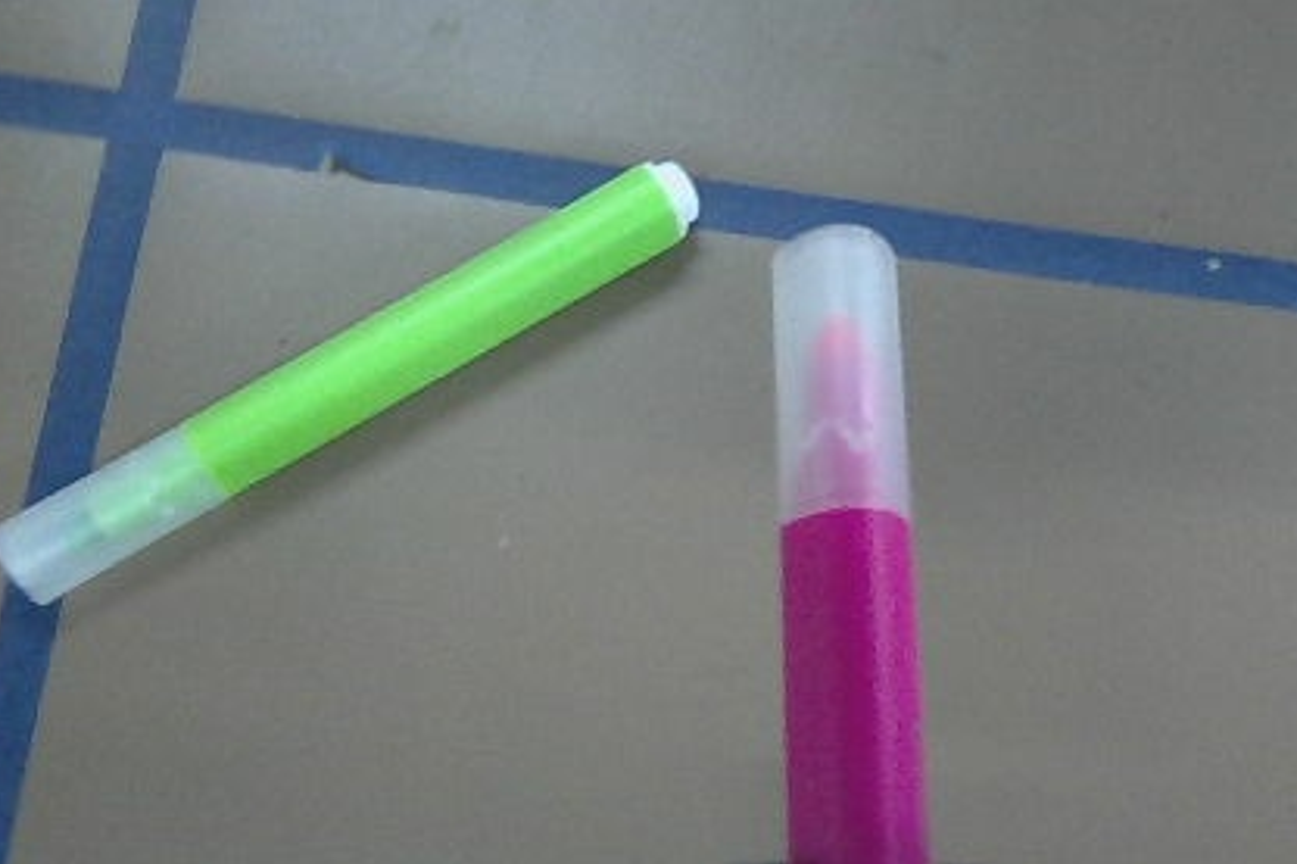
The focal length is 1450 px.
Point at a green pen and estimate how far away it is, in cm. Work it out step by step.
Location: (544, 269)
Edges: (6, 573), (691, 182)
Size in pixels = sqrt((691 - 6)^2 + (573 - 182)^2) = 789 px
Actual size: about 13.3 cm
Depth = focal length * actual size / size in pixels = 1450 * 13.3 / 789 = 24.4 cm
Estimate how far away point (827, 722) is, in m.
0.155
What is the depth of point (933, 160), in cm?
28.0
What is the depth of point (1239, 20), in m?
0.291
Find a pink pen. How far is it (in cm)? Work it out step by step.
Location: (843, 425)
Edges: (786, 712), (920, 706)
Size in pixels = sqrt((920 - 786)^2 + (712 - 706)^2) = 134 px
Actual size: about 1.5 cm
Depth = focal length * actual size / size in pixels = 1450 * 1.5 / 134 = 16.2 cm
